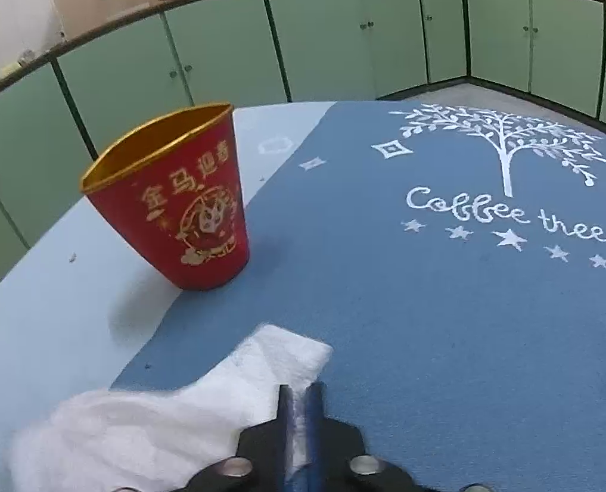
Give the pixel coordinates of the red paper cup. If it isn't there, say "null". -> (179, 217)
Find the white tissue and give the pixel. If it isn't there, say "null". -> (155, 432)
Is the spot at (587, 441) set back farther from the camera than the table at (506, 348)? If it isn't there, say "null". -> No
